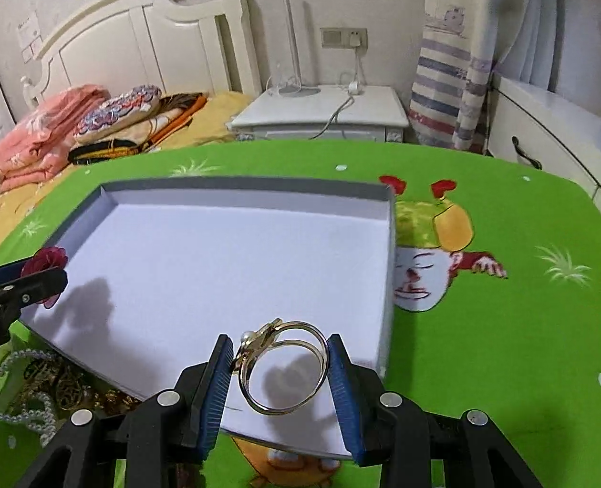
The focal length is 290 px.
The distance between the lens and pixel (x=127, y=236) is 0.237 meters.
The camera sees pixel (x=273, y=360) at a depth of 0.142 meters.
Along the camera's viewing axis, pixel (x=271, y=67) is 1.054 meters out.
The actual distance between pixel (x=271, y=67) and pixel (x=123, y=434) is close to 1.269 meters.
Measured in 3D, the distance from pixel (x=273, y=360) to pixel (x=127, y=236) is 0.186 meters.
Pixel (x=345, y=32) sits 0.904 meters from the camera.
